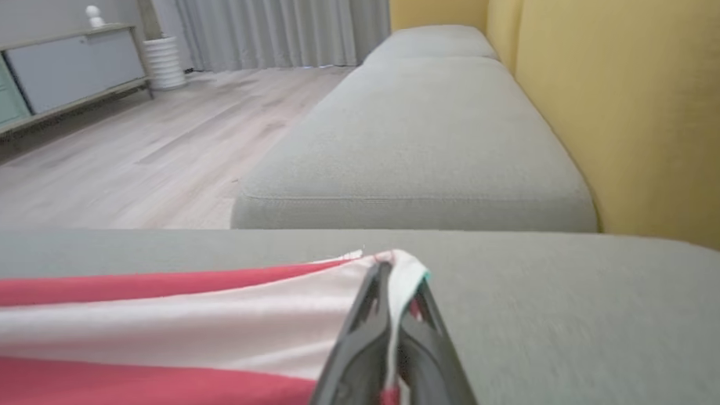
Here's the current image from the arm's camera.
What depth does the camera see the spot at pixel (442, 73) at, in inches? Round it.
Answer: 45 inches
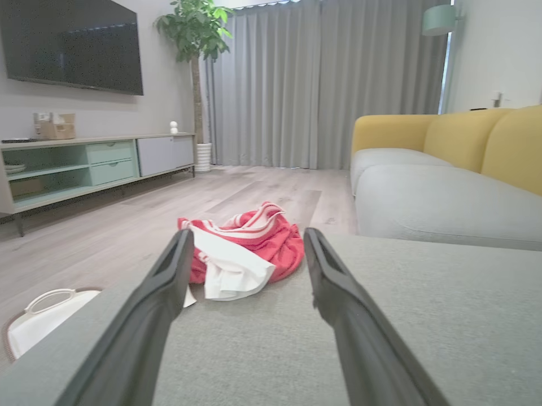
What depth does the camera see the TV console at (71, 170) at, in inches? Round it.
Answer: 67 inches
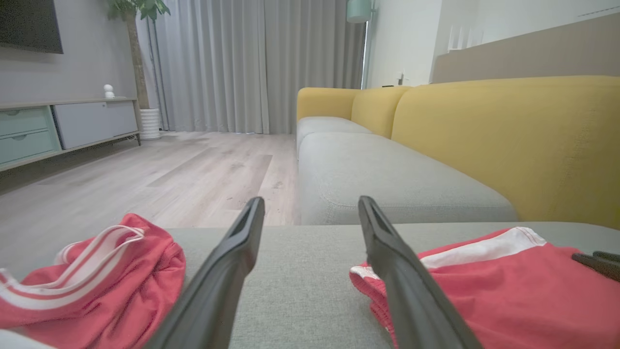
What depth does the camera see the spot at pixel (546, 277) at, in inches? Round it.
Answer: 10 inches
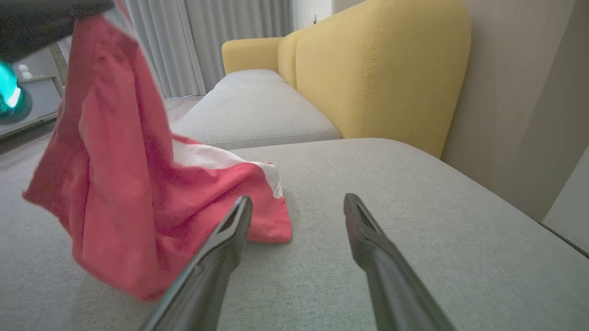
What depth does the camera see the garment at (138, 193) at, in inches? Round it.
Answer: 6 inches
